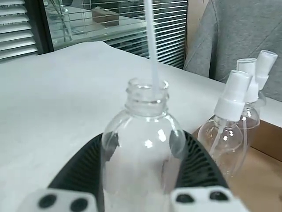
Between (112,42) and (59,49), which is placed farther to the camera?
(112,42)

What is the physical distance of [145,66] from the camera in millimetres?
600

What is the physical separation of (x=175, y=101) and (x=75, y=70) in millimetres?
302

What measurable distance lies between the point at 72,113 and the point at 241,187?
0.300 m

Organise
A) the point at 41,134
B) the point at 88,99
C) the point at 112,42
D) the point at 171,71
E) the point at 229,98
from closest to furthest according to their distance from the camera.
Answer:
the point at 229,98 → the point at 41,134 → the point at 88,99 → the point at 171,71 → the point at 112,42

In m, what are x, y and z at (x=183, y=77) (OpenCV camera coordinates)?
(0.102, -0.075, 0.531)

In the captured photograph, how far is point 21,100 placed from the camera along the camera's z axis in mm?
408

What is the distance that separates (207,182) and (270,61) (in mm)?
193

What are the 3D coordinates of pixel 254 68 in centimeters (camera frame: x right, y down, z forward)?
(11.0, -3.8, 20.0)

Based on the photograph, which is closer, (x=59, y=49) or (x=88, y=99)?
(x=88, y=99)

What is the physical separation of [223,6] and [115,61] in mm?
336

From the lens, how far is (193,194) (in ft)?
0.256

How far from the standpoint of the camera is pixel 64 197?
73 mm

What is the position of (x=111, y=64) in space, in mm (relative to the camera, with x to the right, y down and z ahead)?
(-103, -125, 601)

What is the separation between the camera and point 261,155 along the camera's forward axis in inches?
11.46

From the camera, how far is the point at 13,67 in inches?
21.79

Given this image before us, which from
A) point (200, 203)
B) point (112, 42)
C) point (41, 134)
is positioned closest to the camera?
point (200, 203)

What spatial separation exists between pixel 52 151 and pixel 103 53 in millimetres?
468

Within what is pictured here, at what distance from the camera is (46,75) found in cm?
51.8

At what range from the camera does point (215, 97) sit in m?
0.443

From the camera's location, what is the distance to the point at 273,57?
0.220 meters

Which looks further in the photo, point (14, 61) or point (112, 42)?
point (112, 42)

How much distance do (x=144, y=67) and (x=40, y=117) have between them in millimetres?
326
